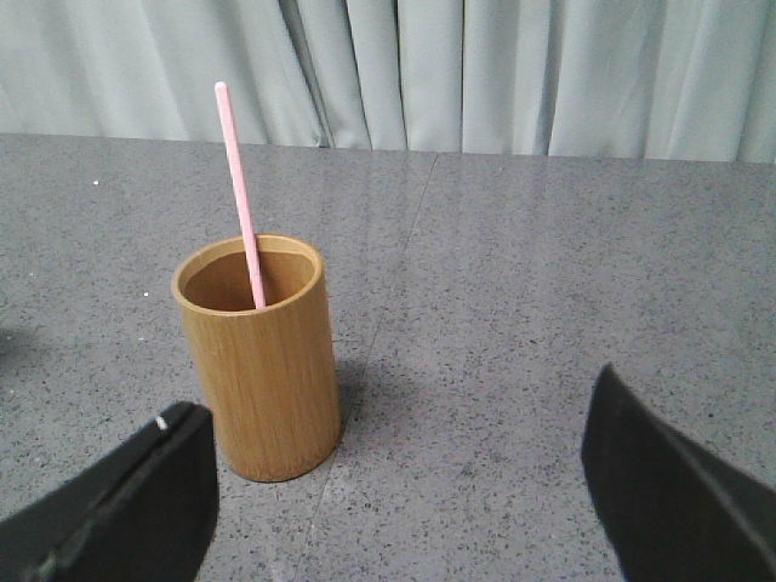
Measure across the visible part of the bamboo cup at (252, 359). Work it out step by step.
Physical span: about 7.7 cm
Opposite edges: (195, 366), (333, 350)
Span in the image = sqrt((333 - 195)^2 + (366 - 350)^2) = 139 px
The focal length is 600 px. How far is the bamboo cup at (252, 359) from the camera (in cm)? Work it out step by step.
Depth = focal length * physical span / span in the image = 600 * 7.7 / 139 = 33.2 cm
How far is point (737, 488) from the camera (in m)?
0.078
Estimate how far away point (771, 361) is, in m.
0.436
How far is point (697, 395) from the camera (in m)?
0.411
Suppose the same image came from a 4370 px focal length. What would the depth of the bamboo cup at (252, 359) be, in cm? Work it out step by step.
Depth = focal length * physical span / span in the image = 4370 * 7.7 / 139 = 242.1 cm
